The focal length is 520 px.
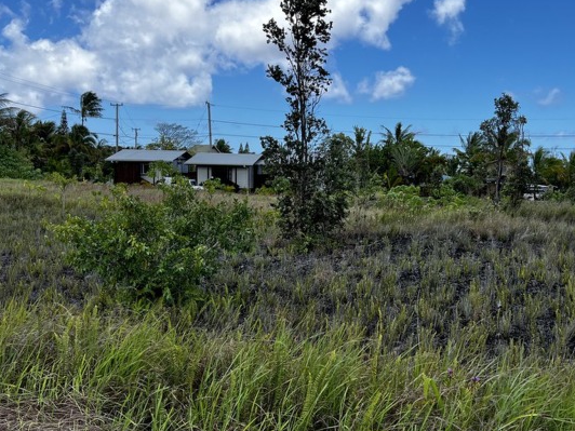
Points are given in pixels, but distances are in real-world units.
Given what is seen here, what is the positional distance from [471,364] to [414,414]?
1.06 m

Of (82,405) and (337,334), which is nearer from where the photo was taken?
(82,405)

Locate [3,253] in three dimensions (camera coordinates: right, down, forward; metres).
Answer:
(-4.37, 0.60, 8.69)

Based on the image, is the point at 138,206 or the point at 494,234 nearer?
the point at 138,206

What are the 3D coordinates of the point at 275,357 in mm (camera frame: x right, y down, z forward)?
(-70, 876, 3248)

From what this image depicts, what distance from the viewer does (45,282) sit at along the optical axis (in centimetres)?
697

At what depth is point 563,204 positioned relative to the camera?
1511 centimetres

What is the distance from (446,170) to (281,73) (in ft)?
98.4

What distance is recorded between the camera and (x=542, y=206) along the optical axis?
568 inches

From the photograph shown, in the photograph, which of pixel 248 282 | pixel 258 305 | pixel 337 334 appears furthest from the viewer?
pixel 248 282

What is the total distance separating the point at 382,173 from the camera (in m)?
37.6

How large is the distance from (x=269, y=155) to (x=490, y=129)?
874 centimetres

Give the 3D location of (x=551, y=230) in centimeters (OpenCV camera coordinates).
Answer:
(484, 28, 913)

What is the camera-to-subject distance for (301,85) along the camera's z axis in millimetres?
9130

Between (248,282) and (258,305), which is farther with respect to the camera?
(248,282)

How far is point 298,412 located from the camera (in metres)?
2.89

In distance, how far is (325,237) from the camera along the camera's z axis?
8.70 meters

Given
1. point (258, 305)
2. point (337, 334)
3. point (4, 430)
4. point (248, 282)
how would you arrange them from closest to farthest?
point (4, 430) < point (337, 334) < point (258, 305) < point (248, 282)

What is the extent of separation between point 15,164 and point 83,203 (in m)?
26.1

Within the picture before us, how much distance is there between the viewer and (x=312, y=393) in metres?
2.81

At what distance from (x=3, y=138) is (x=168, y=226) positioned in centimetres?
4386

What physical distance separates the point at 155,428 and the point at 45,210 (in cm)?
1209

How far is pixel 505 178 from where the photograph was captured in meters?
15.6
